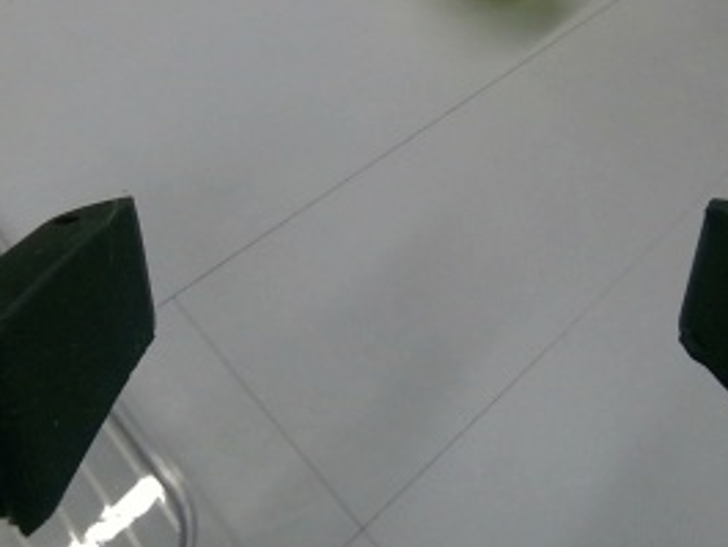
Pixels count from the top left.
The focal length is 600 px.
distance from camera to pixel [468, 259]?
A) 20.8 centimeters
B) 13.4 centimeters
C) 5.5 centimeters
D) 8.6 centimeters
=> A)
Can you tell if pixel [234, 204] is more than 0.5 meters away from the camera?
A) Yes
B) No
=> B)
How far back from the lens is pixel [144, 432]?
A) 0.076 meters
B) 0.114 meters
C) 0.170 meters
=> C)
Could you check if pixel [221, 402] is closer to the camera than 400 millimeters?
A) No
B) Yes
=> B)
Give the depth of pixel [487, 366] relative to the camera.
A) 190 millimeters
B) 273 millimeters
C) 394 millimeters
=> A)
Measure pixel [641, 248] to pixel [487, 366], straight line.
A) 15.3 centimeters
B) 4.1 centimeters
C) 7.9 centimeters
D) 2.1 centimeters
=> C)
